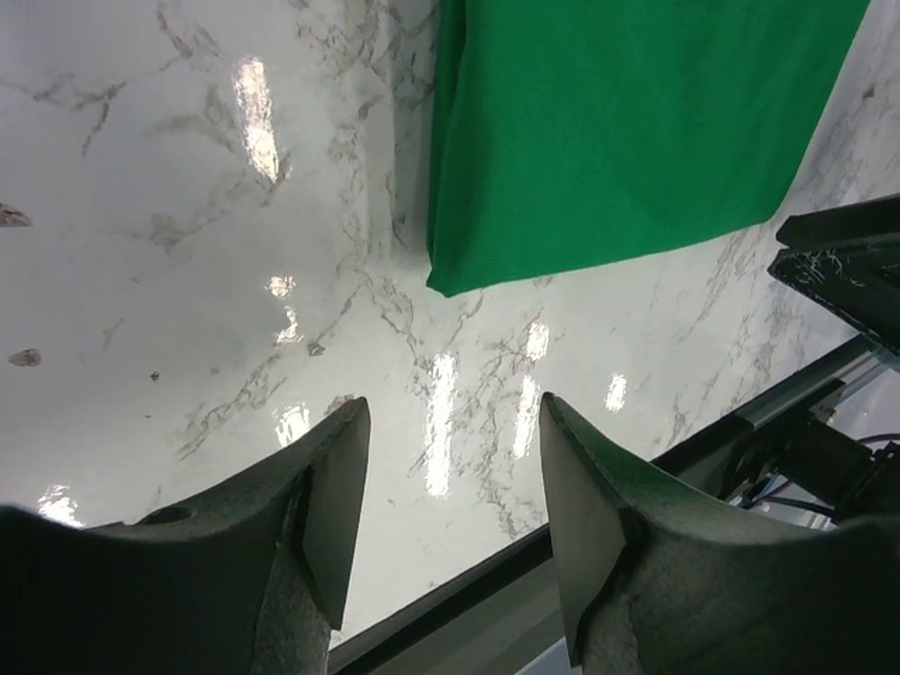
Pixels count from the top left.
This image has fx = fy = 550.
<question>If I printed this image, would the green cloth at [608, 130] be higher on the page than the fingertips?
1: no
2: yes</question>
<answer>2: yes</answer>
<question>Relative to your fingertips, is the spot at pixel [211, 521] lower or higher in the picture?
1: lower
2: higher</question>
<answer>1: lower</answer>
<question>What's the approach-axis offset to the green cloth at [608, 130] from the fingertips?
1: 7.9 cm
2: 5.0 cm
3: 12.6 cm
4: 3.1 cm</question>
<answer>1: 7.9 cm</answer>
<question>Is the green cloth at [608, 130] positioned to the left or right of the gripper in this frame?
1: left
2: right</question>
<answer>2: right</answer>
